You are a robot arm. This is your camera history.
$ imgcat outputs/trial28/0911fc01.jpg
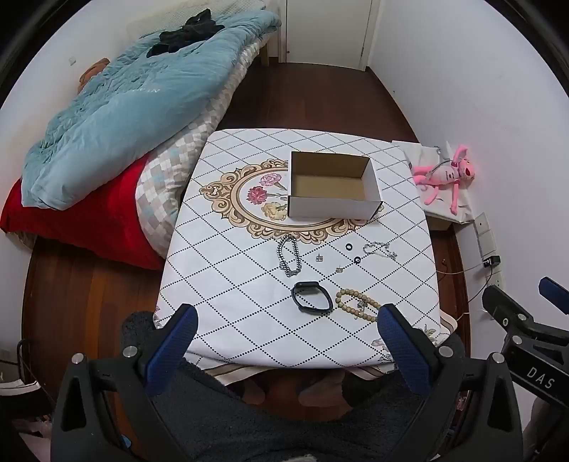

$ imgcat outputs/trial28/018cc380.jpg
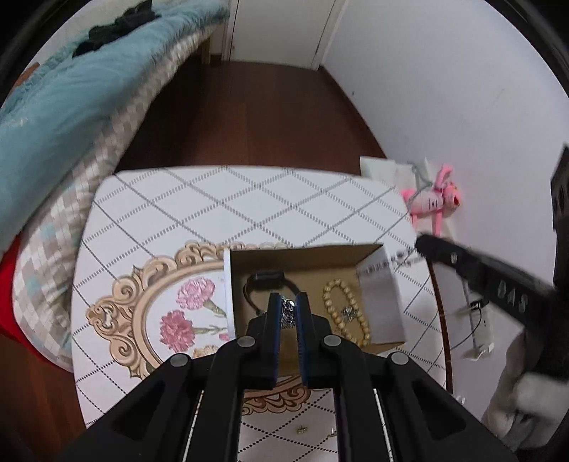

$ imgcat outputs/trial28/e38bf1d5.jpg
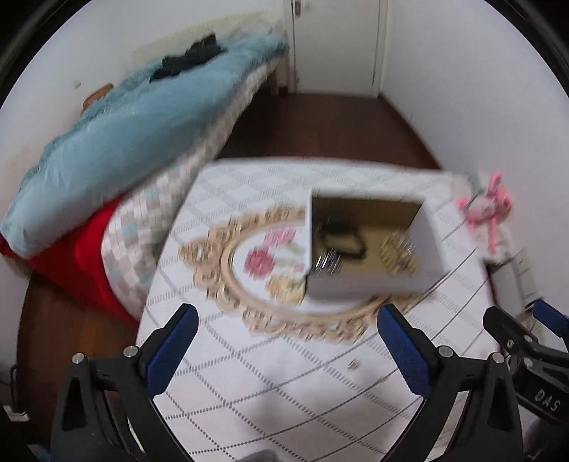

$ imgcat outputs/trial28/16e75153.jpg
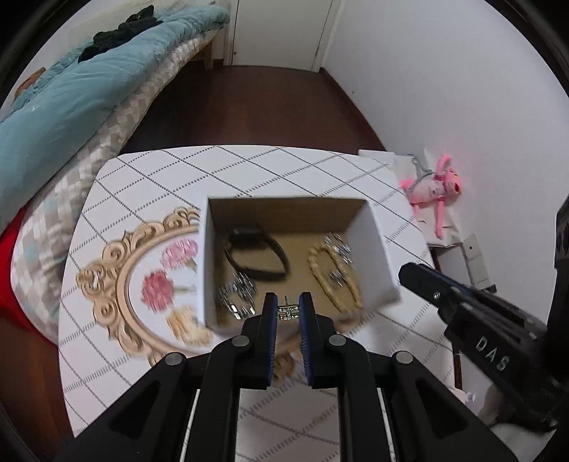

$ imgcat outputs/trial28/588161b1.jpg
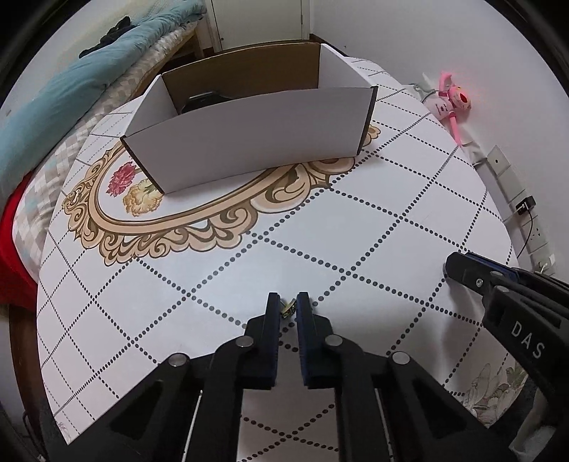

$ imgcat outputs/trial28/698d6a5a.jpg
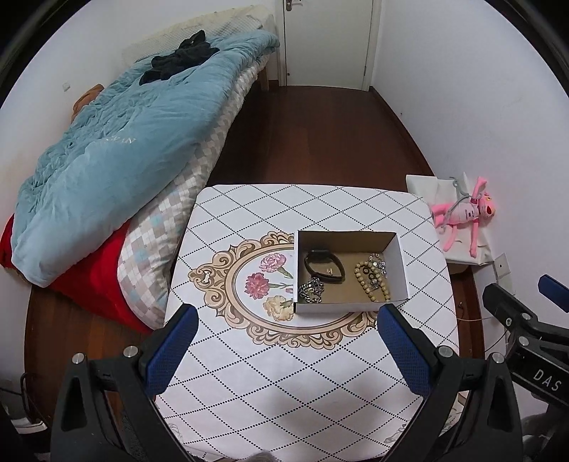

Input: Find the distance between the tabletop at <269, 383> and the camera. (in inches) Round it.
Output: 11 inches.
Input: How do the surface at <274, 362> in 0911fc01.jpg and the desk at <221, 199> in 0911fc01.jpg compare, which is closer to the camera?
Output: Closer: the surface at <274, 362> in 0911fc01.jpg
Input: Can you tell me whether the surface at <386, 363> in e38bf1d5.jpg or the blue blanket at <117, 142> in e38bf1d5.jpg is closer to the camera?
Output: The closer one is the surface at <386, 363> in e38bf1d5.jpg.
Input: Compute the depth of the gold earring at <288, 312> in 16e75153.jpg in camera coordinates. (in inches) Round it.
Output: Depth: 5 inches.
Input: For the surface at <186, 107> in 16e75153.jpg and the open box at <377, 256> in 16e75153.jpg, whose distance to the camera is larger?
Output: The surface at <186, 107> in 16e75153.jpg is the farther one.
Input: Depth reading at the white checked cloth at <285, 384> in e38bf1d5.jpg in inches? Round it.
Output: 8 inches or so.
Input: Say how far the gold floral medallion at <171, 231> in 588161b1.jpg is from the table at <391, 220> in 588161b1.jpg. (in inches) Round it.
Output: Best guess: 7 inches.
